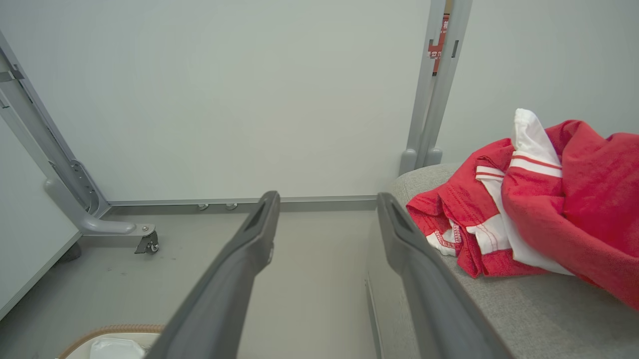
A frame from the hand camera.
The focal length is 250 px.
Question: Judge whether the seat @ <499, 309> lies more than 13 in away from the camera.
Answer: No.

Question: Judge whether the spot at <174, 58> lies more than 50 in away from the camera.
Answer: No.

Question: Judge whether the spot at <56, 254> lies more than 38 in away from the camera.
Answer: No.

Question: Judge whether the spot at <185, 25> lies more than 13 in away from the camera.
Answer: Yes.

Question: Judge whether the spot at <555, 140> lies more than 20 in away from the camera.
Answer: No.

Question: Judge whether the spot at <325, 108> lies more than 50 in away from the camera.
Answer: No.

